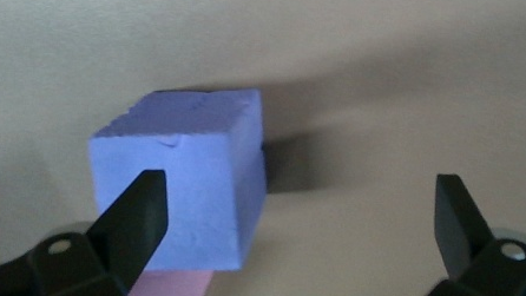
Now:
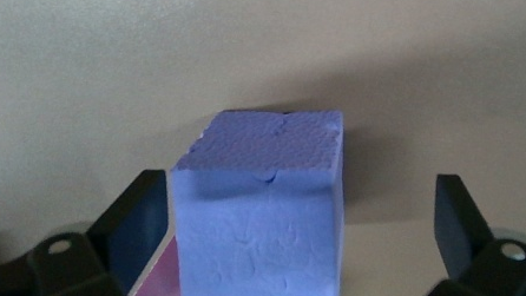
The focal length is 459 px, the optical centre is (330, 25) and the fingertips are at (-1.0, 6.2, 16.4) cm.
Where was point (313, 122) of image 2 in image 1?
[229, 98]
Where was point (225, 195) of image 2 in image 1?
[136, 158]
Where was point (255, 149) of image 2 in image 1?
[169, 120]
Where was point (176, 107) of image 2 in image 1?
[114, 91]
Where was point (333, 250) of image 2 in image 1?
[234, 206]
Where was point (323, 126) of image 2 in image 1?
[236, 101]
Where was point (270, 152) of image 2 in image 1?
[181, 122]
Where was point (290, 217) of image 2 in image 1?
[194, 176]
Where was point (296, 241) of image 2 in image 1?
[201, 198]
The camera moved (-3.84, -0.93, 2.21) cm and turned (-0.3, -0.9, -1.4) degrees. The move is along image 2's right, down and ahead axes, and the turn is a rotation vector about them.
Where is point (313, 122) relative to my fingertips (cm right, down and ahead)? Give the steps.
In image 1: (229, 98)
Lens distortion: small
Corrected for the turn = (229, 98) rotated by (0.3, 0.9, 1.4) degrees = (235, 93)
Disparity in x = 235 − 313 = -78 px
Pixels from centre = 235 − 330 = -95 px
Depth = (focal length × move right − pixels from centre × move ahead) ÷ disparity = (459 × (-3.84) − (-95) × 2.21) ÷ (-78) = (-1762.56 − (-209.95)) ÷ (-78) = -1552.61 ÷ (-78) = 19.9 cm
Right of the camera = (x − centre x) × depth ÷ focal length = (313 − 330) × 19.9 ÷ 459 = -0.7 cm
Down from the camera = (y − centre y) × depth ÷ focal length = (122 − 25) × 19.9 ÷ 459 = 4.2 cm
Offset = (right, down, depth) − fingertips = (-0.7, 4.2, 19.9) − (-1.0, 6.2, 16.4) = (0.3, -2.0, 3.5) cm
Would the fingertips close on that exact spot? no
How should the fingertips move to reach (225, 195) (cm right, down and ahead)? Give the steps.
In image 1: (136, 158)
Lens distortion: small
Corrected for the turn = (136, 158) rotated by (0.3, 0.9, 1.4) degrees = (142, 150)
Disparity in x = 142 − 225 = -83 px
Pixels from centre = 142 − 330 = -188 px
Depth = (focal length × move right − pixels from centre × move ahead) ÷ disparity = (459 × (-3.84) − (-188) × 2.21) ÷ (-83) = (-1762.56 − (-415.48)) ÷ (-83) = -1347.08 ÷ (-83) = 16.2 cm
Right of the camera = (x − centre x) × depth ÷ focal length = (225 − 330) × 16.2 ÷ 459 = -3.7 cm
Down from the camera = (y − centre y) × depth ÷ focal length = (195 − 25) × 16.2 ÷ 459 = 6.0 cm
Offset = (right, down, depth) − fingertips = (-3.7, 6.0, 16.2) − (-1.0, 6.2, 16.4) = (-2.7, -0.2, -0.2) cm
Would the fingertips close on that exact spot? maybe
